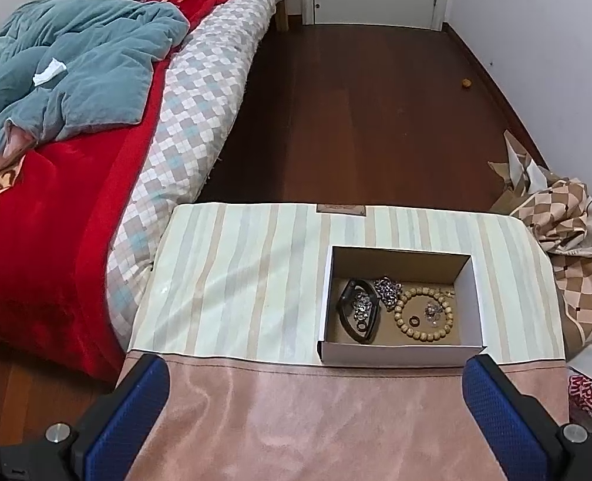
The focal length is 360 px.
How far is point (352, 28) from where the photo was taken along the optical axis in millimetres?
1982

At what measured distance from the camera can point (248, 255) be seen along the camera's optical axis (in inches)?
19.29

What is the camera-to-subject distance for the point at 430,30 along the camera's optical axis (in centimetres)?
198.5

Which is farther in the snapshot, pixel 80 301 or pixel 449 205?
pixel 449 205

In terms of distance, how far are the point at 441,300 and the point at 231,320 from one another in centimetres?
26.7

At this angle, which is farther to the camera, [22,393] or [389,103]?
[389,103]

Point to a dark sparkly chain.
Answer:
(388, 291)

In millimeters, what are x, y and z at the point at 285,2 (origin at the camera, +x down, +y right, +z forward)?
(-1503, -83, 1912)

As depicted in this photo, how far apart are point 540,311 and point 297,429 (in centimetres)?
35.8

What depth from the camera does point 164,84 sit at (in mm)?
718

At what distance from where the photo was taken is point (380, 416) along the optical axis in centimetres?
35.8

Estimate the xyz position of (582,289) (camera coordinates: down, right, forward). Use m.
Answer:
(0.114, 0.689, 0.661)

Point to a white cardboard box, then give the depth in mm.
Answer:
[401,354], 354 mm

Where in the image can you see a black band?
(358, 314)

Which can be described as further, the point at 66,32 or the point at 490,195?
the point at 490,195

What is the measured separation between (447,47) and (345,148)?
4.066 ft

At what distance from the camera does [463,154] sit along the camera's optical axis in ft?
4.074

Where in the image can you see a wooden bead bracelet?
[404,322]

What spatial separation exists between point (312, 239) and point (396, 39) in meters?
1.936

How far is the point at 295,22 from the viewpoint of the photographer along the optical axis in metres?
2.037

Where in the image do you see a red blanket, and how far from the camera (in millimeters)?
(35, 228), 473 millimeters

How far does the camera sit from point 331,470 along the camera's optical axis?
325 millimetres
